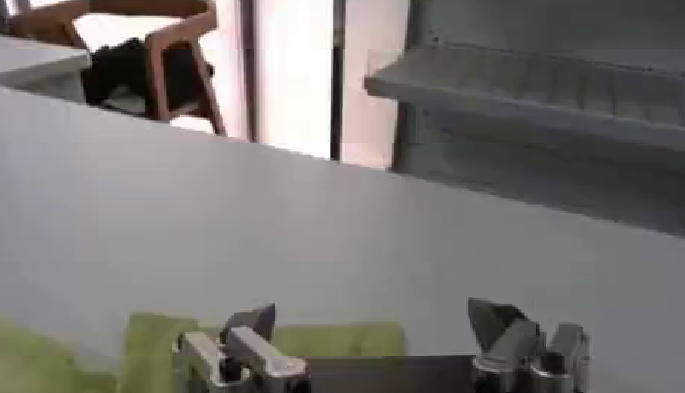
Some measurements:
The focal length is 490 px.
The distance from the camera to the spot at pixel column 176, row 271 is 32.8cm.
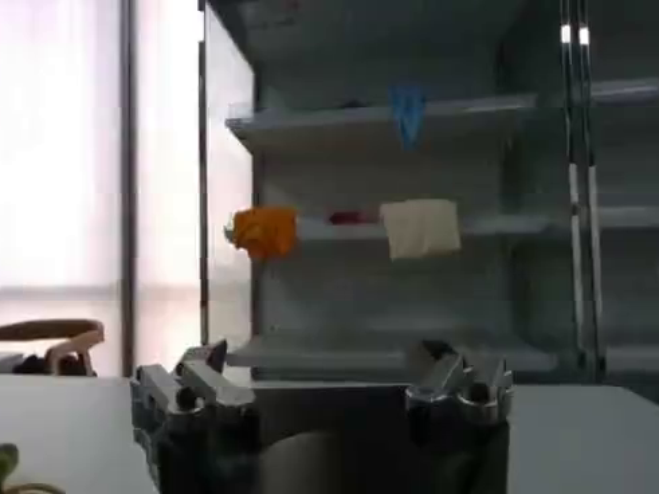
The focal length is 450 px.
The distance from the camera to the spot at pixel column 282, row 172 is 170.6cm.
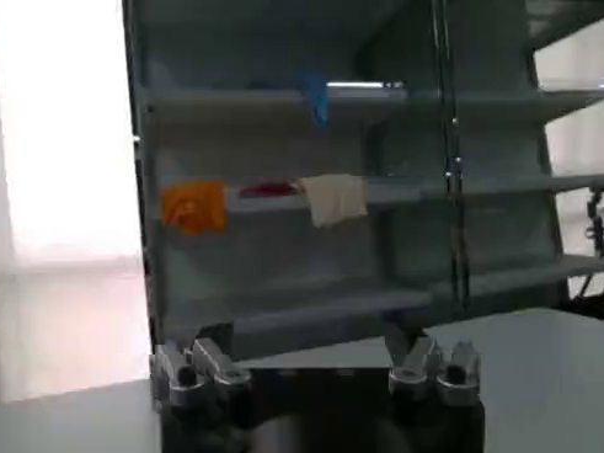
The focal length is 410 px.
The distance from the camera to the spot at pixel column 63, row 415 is 51.9cm.
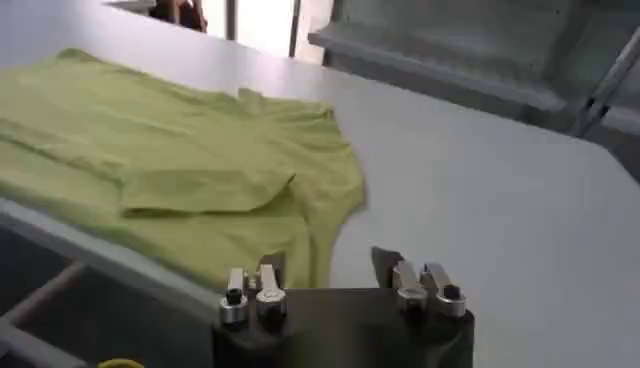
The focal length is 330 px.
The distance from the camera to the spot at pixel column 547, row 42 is 129.0cm.
